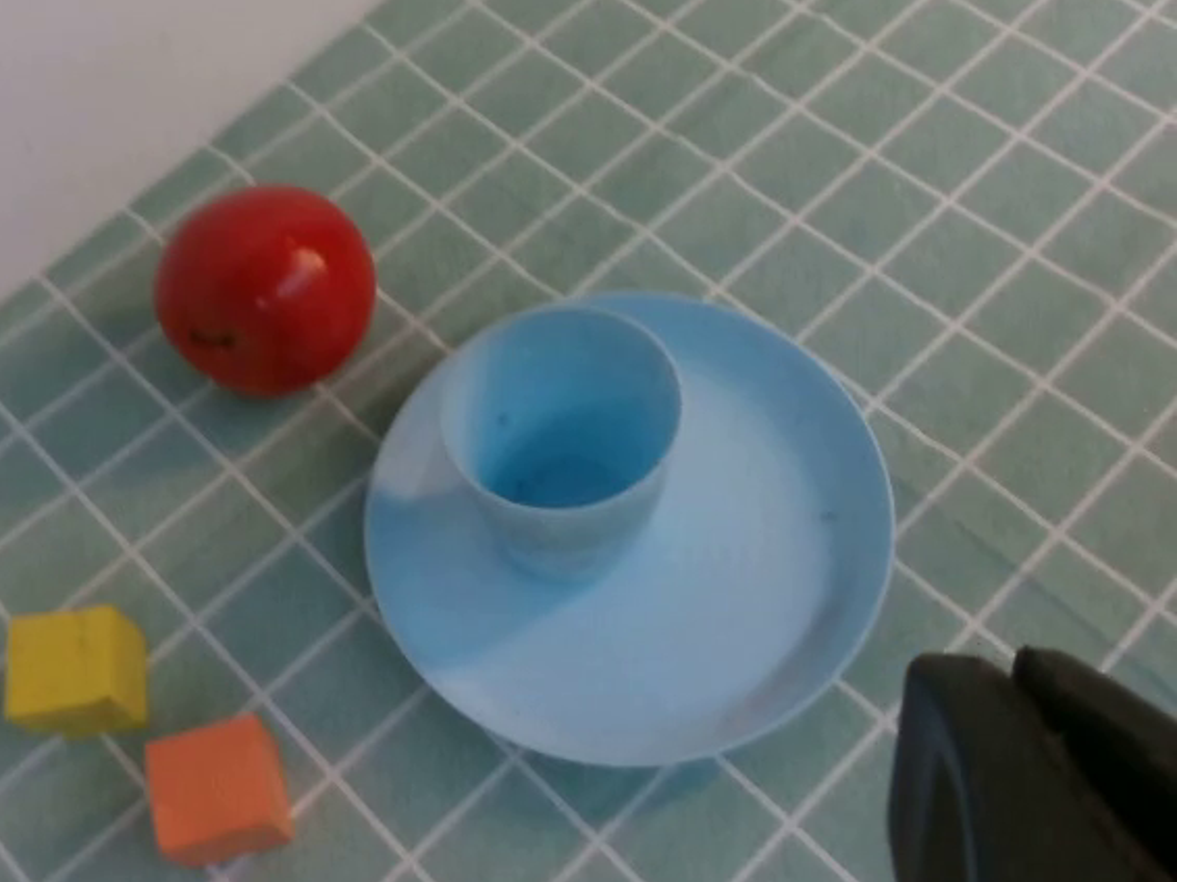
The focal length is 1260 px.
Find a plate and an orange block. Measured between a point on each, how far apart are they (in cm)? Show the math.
Plate: at (751, 560), depth ≈ 45.7 cm
Orange block: at (217, 789), depth ≈ 40.0 cm
Difference in the image plane ≈ 19.1 cm
Depth difference = 45.7 - 40.0 = 5.7 cm
Straight-line distance = √(difference in the image plane² + depth difference²) = √(19.1² + 5.7²) = 19.9 cm
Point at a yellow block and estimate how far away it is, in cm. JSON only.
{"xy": [77, 668], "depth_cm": 41.8}
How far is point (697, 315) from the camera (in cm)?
49.8
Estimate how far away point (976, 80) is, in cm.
55.7
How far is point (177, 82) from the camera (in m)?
0.54
